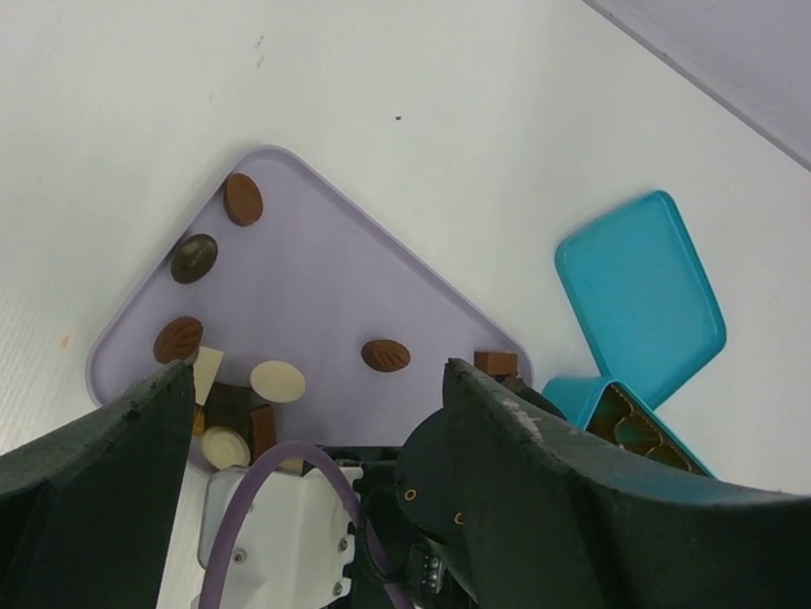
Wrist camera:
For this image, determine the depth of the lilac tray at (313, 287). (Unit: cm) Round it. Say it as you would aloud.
forty-one centimetres
